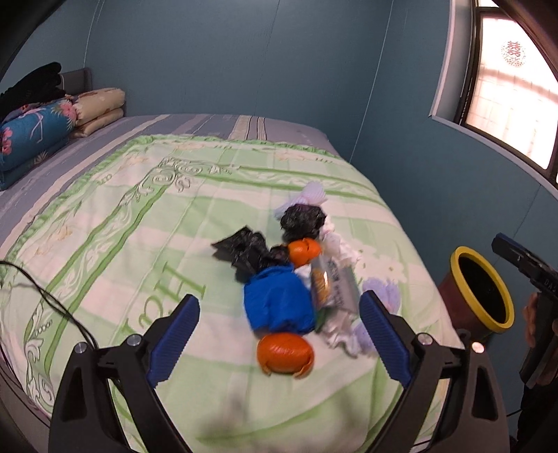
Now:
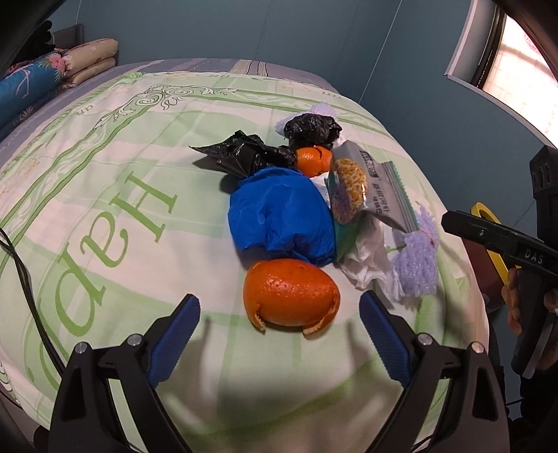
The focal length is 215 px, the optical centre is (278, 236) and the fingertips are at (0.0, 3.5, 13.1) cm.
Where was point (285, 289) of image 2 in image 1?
[281, 352]
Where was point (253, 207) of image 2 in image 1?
[259, 301]
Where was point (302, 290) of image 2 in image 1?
[291, 351]
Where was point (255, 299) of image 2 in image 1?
[264, 357]
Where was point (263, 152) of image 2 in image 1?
[264, 257]
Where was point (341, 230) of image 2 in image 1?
[316, 313]
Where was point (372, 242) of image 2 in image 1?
[338, 319]
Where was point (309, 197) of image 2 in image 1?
[296, 292]
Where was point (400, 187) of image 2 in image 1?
[354, 285]
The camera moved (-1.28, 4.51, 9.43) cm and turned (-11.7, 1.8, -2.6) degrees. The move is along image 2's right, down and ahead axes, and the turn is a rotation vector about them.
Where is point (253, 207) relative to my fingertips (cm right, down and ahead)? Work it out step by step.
Match in image 1: (259, 301)
Lens distortion: too large to triangulate
Depth by eye ≈ 15.0 cm
Right of the camera = (x - centre x) × depth / focal length = (253 - 278) × 15.0 / 215 = -1.7 cm
Down from the camera = (y - centre y) × depth / focal length = (207 - 236) × 15.0 / 215 = -2.0 cm
Offset = (right, down, depth) - fingertips = (-1.7, -2.0, 15.0) - (0.0, 3.5, 13.1) = (-1.7, -5.5, 1.9) cm
If I closed now, would that point be between the fingertips? no
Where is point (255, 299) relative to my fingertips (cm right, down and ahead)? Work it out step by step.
Match in image 1: (264, 357)
Lens distortion: too large to triangulate
Depth by eye ≈ 11.9 cm
Right of the camera = (x - centre x) × depth / focal length = (255 - 278) × 11.9 / 215 = -1.3 cm
Down from the camera = (y - centre y) × depth / focal length = (299 - 236) × 11.9 / 215 = 3.5 cm
Offset = (right, down, depth) - fingertips = (-1.3, 3.5, 11.9) - (0.0, 3.5, 13.1) = (-1.3, 0.0, -1.2) cm
If I closed now, would that point be between the fingertips? yes
